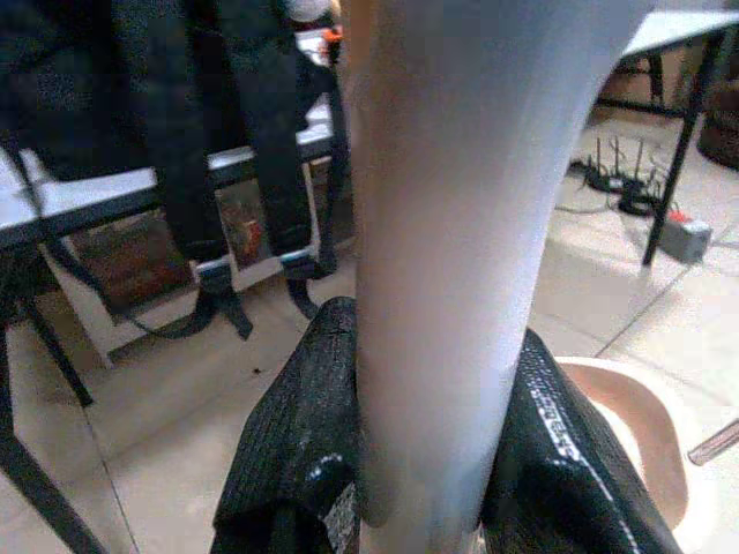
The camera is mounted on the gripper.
Please compare the surface at (402, 474) and the surface at (674, 478) and say which is nearer to the camera. Tell me briefly.
The surface at (402, 474), by the look of it.
Can you tell how far the surface at (404, 369) is from the camera? Tell me briefly.
Depth: 5.8 centimeters.
The surface at (23, 53) closer than 68 centimeters to the lens? True or false?
True.
what's the real distance the surface at (512, 341) to the surface at (23, 53)
Tell me briefly.
approx 45.1 centimeters
Could you estimate how far the surface at (79, 193) is from the camera? Tell me briefly.
I'd estimate 39.7 centimeters.
distance camera the surface at (314, 359)
Tell me briefly.
The surface at (314, 359) sits about 6.7 centimeters away.
What distance is the surface at (512, 341) from the camera at? Tell me briefly.
Looks like 5.8 centimeters.
Measure the surface at (402, 474) to the surface at (404, 369), straight line. Tell me briefly.
1.6 centimeters
